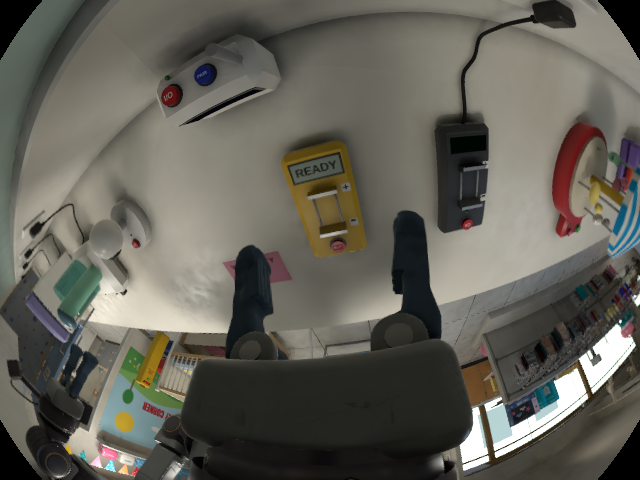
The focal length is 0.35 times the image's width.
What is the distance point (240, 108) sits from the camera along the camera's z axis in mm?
254

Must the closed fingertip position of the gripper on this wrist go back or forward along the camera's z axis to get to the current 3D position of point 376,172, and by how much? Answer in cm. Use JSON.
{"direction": "forward", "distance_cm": 18.4}

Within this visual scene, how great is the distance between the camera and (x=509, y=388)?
1.417 metres

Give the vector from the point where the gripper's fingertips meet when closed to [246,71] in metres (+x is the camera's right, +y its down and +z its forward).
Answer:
(-0.067, -0.146, 0.021)

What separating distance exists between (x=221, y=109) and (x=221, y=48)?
13.4cm

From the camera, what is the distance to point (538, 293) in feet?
5.929

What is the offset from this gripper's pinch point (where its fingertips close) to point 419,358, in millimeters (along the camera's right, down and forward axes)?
(17, 23, -84)

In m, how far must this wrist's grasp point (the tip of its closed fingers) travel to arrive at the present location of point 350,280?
0.329

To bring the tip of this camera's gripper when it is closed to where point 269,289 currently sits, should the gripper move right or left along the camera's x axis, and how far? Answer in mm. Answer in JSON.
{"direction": "left", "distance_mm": 30}

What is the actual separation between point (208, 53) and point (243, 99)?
0.126 meters

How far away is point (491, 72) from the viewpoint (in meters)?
0.190

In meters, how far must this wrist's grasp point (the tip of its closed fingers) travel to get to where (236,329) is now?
0.067

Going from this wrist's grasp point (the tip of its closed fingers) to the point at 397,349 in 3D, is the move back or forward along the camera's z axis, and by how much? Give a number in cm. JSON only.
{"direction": "back", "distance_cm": 7.9}

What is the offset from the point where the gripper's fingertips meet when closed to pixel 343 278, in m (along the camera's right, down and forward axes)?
(0.043, 0.075, 0.311)

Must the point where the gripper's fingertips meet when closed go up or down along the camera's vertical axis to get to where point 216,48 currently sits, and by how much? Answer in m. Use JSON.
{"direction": "up", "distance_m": 0.128}

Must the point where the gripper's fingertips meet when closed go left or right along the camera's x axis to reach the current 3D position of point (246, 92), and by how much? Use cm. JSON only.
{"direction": "left", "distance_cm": 7.4}

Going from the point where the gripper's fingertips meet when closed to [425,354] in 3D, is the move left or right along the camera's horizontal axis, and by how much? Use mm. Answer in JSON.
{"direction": "right", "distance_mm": 18}

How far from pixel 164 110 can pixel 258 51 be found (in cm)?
11.0

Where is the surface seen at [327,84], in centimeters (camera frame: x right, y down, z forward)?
(1.0, -20.0, 23.6)

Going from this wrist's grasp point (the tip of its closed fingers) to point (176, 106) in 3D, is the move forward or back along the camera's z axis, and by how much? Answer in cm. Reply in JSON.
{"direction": "forward", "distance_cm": 3.3}
